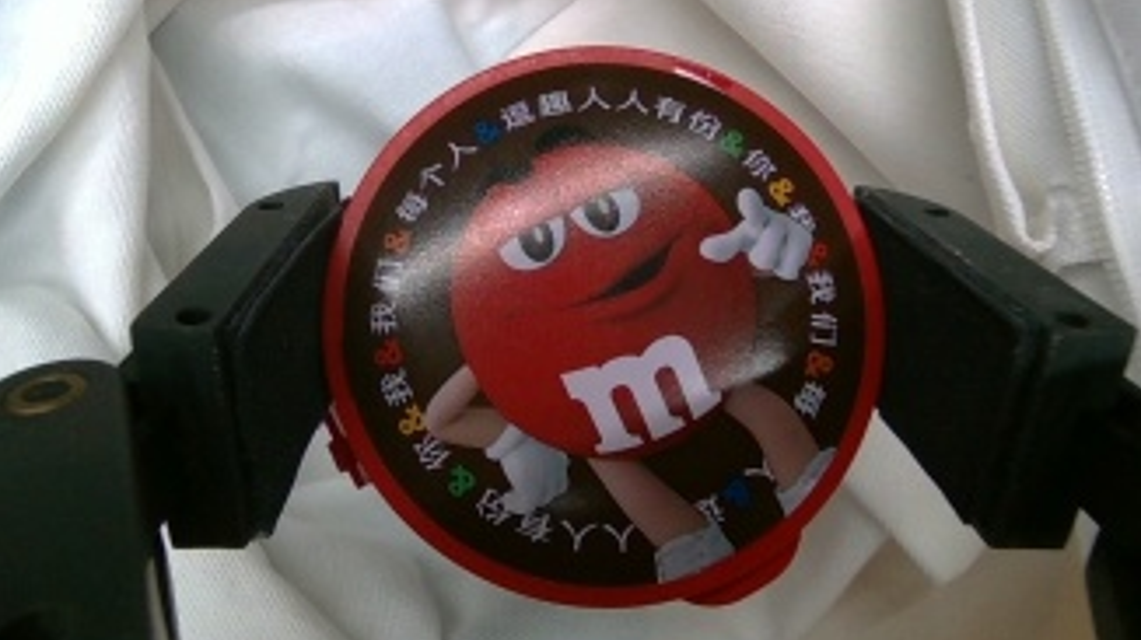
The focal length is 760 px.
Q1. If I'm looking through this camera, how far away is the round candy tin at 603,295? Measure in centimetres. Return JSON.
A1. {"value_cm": 7.8}

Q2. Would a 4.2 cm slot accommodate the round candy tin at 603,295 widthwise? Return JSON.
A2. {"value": false}

